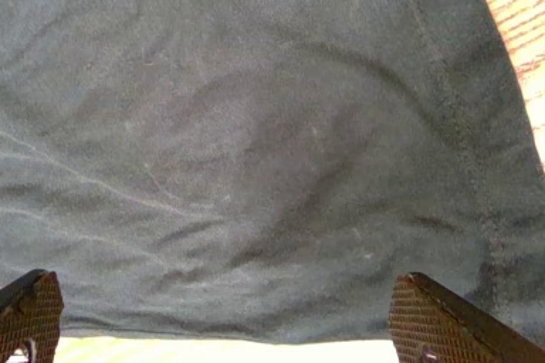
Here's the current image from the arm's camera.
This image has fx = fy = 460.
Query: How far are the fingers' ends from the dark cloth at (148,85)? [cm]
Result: About 11.0 centimeters.
